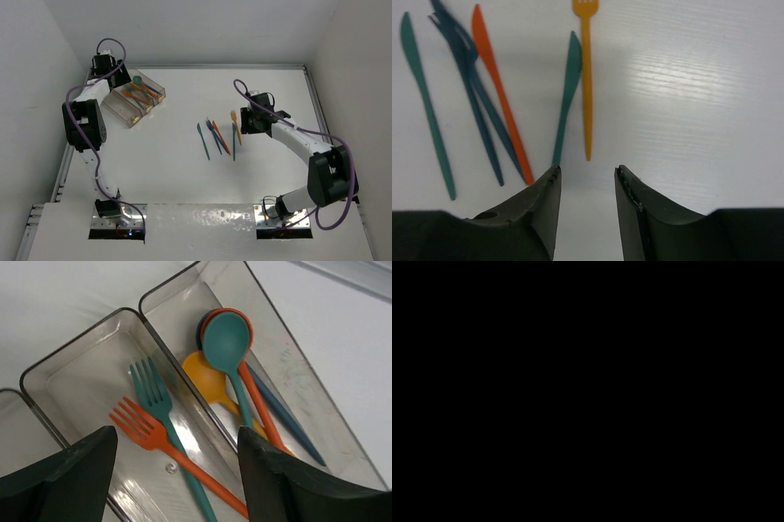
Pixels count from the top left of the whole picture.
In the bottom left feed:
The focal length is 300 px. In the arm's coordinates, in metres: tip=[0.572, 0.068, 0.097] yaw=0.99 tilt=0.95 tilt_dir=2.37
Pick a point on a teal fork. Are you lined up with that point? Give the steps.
Teal fork: at (150, 387)
Where the gripper would land if it went straight down: (153, 425)
Gap right in the picture: about -0.001 m
Gap up in the picture: about 0.029 m
Picture right, in the arm's axes = (cos(yaw), sin(yaw)) = (cos(0.99), sin(0.99)) = (0.549, 0.836)
Picture up, in the arm's axes = (-sin(yaw), cos(yaw)) = (-0.836, 0.549)
Move = gap right * picture right + gap up * picture up = -0.001 * (0.549, 0.836) + 0.029 * (-0.836, 0.549) = (-0.025, 0.015) m
Goal = tip + move = (0.572, 0.068) + (-0.025, 0.015) = (0.547, 0.083) m
Length of the move = sqrt((-0.025)^2 + 0.015^2) = 0.029 m
Lined up (within 0.02 m)? 0.029 >= 0.02, so no
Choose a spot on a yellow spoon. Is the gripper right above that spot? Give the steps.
Yellow spoon: at (201, 372)
Where the gripper would land if it went straight down: (153, 425)
Gap right in the picture: about 0.037 m
Gap up in the picture: about 0.041 m
Picture right, in the arm's axes = (cos(yaw), sin(yaw)) = (cos(0.99), sin(0.99)) = (0.549, 0.836)
Picture up, in the arm's axes = (-sin(yaw), cos(yaw)) = (-0.836, 0.549)
Move = gap right * picture right + gap up * picture up = 0.037 * (0.549, 0.836) + 0.041 * (-0.836, 0.549) = (-0.014, 0.053) m
Goal = tip + move = (0.572, 0.068) + (-0.014, 0.053) = (0.558, 0.121) m
Length of the move = sqrt((-0.014)^2 + 0.053^2) = 0.055 m
Lined up (within 0.02 m)? 0.055 >= 0.02, so no
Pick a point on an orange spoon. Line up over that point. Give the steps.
Orange spoon: at (257, 403)
Where the gripper would land if it went straight down: (153, 425)
Gap right in the picture: about 0.084 m
Gap up in the picture: about 0.017 m
Picture right, in the arm's axes = (cos(yaw), sin(yaw)) = (cos(0.99), sin(0.99)) = (0.549, 0.836)
Picture up, in the arm's axes = (-sin(yaw), cos(yaw)) = (-0.836, 0.549)
Move = gap right * picture right + gap up * picture up = 0.084 * (0.549, 0.836) + 0.017 * (-0.836, 0.549) = (0.032, 0.080) m
Goal = tip + move = (0.572, 0.068) + (0.032, 0.080) = (0.604, 0.148) m
Length of the move = sqrt(0.032^2 + 0.080^2) = 0.086 m
Already lined up (within 0.02 m)? 0.086 >= 0.02, so no
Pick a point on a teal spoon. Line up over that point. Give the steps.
Teal spoon: at (227, 345)
Where the gripper would land if it went straight down: (153, 425)
Gap right in the picture: about 0.055 m
Gap up in the picture: about 0.061 m
Picture right, in the arm's axes = (cos(yaw), sin(yaw)) = (cos(0.99), sin(0.99)) = (0.549, 0.836)
Picture up, in the arm's axes = (-sin(yaw), cos(yaw)) = (-0.836, 0.549)
Move = gap right * picture right + gap up * picture up = 0.055 * (0.549, 0.836) + 0.061 * (-0.836, 0.549) = (-0.021, 0.079) m
Goal = tip + move = (0.572, 0.068) + (-0.021, 0.079) = (0.551, 0.147) m
Length of the move = sqrt((-0.021)^2 + 0.079^2) = 0.082 m
Already lined up (within 0.02 m)? 0.082 >= 0.02, so no
